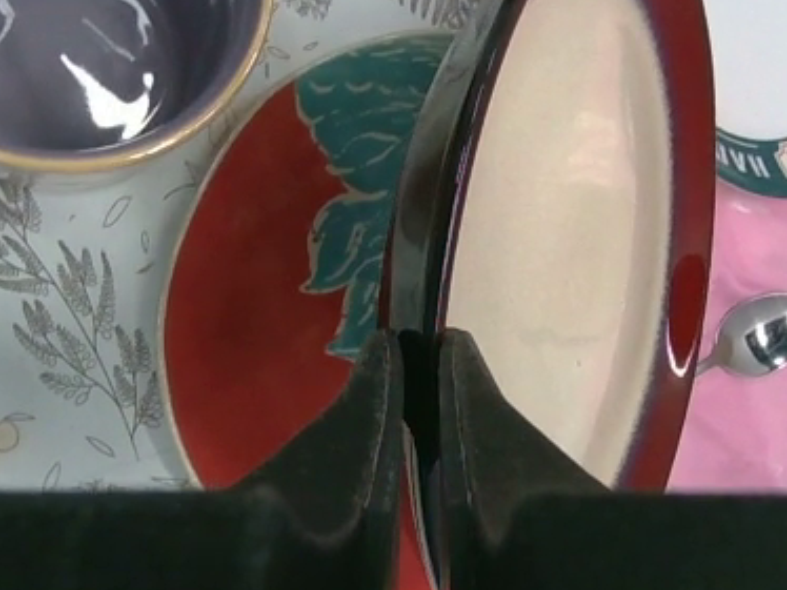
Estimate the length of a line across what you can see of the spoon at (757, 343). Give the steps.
True span ≈ 3.6 cm
Opposite edges: (757, 298), (757, 376)
Span in pixels = 376 − 298 = 78 px
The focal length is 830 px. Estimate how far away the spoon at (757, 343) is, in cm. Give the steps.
Depth = focal length × true span ÷ span in pixels = 830 × 3.6 ÷ 78 = 38.3 cm
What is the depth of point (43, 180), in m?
0.264
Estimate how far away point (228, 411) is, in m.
0.266
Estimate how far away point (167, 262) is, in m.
0.284
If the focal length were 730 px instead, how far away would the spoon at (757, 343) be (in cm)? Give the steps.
Depth = focal length × true span ÷ span in pixels = 730 × 3.6 ÷ 78 = 33.7 cm
